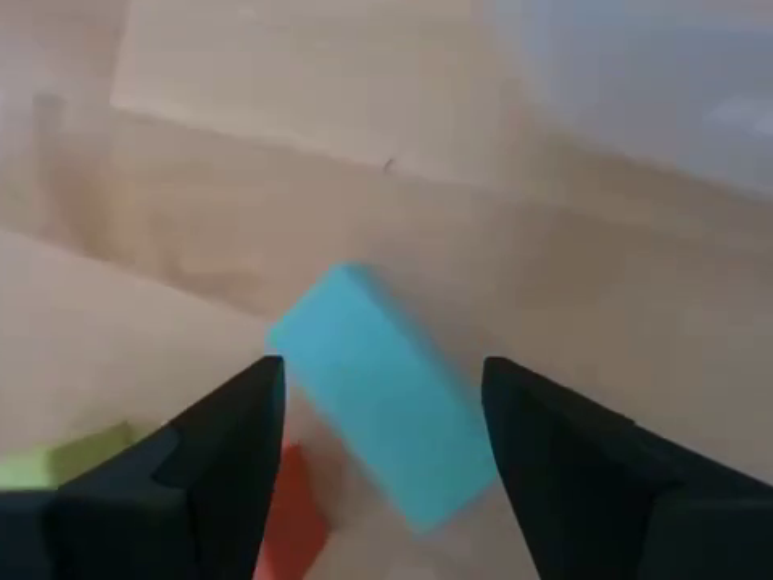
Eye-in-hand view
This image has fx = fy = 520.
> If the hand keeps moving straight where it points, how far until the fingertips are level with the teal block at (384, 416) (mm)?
10
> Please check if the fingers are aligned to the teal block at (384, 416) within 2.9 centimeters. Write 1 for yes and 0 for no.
1
